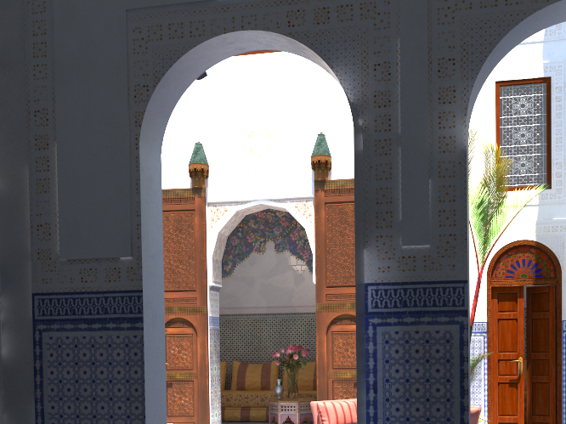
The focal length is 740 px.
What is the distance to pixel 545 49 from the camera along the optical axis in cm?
680

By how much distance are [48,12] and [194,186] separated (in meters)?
4.77

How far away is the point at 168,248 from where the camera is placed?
739 centimetres

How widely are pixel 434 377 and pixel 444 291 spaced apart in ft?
0.84

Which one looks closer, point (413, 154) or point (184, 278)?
point (413, 154)

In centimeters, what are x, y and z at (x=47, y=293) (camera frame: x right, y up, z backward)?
(-78, -27, -252)

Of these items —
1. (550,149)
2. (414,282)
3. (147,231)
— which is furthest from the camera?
(550,149)

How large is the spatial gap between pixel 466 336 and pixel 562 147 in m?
4.96

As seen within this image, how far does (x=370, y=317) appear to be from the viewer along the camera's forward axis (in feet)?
7.25

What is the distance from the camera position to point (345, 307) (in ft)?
22.4

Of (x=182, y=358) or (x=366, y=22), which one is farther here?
(x=182, y=358)

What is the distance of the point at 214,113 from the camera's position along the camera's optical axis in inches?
298

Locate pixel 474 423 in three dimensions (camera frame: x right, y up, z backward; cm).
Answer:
(135, -147, -501)

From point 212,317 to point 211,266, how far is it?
19.6 inches

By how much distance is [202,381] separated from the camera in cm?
710

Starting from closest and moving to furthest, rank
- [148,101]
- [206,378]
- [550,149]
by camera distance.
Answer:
[148,101] < [550,149] < [206,378]

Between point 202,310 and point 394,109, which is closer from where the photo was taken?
point 394,109

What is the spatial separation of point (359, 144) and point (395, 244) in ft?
1.00

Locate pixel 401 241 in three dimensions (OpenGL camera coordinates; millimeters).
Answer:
(351, -86, -2223)

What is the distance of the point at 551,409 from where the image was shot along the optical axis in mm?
6278

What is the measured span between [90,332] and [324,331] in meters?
4.56

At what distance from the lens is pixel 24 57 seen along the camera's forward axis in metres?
2.69

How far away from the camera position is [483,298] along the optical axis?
6565mm
